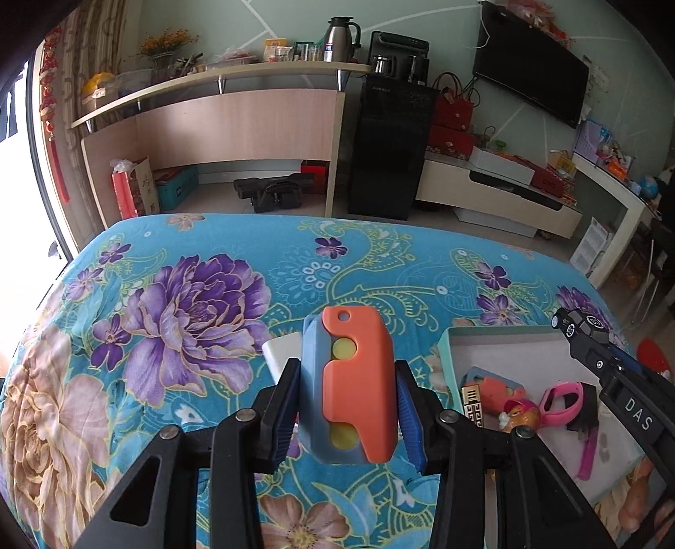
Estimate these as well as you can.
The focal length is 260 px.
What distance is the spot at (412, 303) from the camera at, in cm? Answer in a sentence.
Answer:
The estimated depth of the spot at (412, 303) from the camera is 30.1 cm.
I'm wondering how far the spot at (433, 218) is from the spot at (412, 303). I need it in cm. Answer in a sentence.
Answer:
In the real scene, the spot at (412, 303) and the spot at (433, 218) are separated by 124.8 cm, point to point.
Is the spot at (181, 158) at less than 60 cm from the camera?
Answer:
no
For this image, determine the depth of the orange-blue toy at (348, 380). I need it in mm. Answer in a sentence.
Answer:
Seen from the camera, the orange-blue toy at (348, 380) lies at a depth of 94 mm.
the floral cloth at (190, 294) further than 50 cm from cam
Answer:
no
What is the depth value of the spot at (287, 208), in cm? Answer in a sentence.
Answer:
The distance between the lens and the spot at (287, 208) is 125.5 cm.
